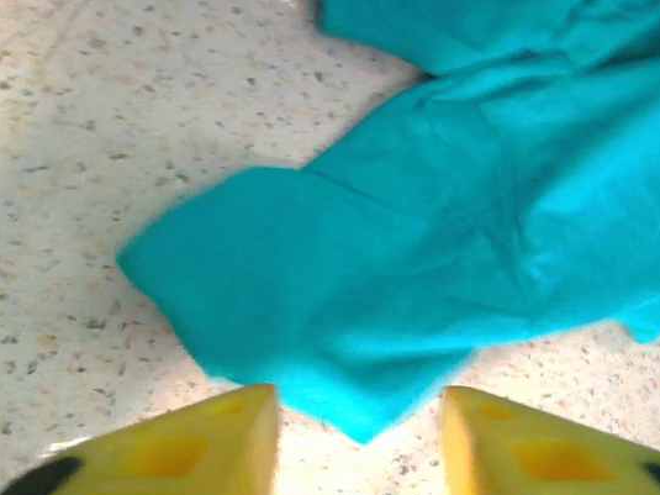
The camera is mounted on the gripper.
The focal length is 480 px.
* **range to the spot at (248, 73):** 7 inches
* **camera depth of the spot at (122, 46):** 6 inches
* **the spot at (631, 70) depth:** 9 inches
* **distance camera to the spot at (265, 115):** 7 inches
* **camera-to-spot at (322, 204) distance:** 7 inches
